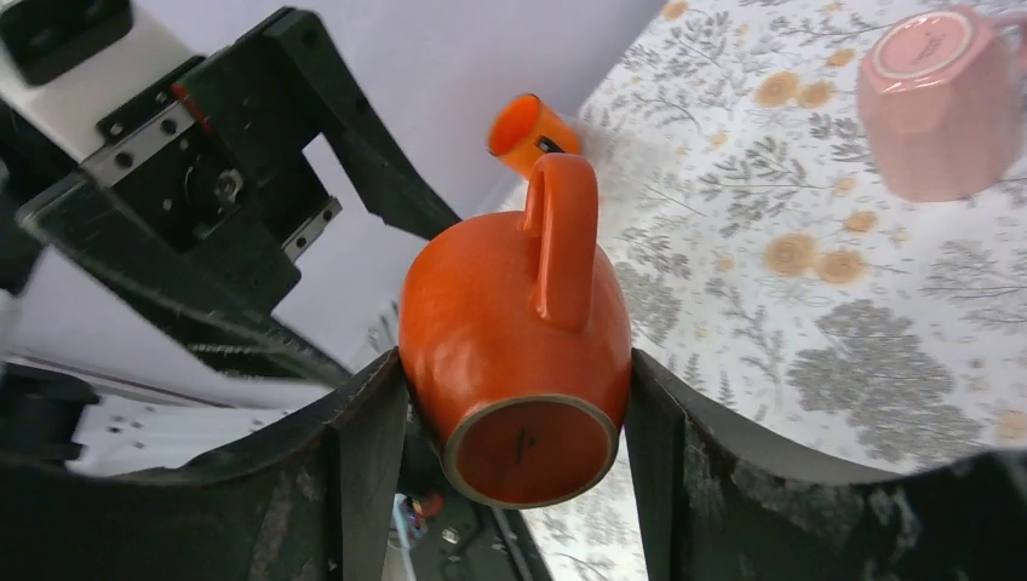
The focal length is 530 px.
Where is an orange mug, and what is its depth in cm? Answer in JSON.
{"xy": [515, 327], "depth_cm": 11.0}
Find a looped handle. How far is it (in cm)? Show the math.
Pixel: (561, 208)
Opposite edges: (553, 325), (564, 153)
Size in pixels = sqrt((564 - 553)^2 + (325 - 153)^2) = 172 px
Physical size: about 3.7 cm
Distance from the camera = focal length * physical size / size in pixels = 530 * 3.7 / 172 = 11.4 cm
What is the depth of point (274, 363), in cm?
21.8
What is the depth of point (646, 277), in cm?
51.5
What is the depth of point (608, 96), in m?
0.672
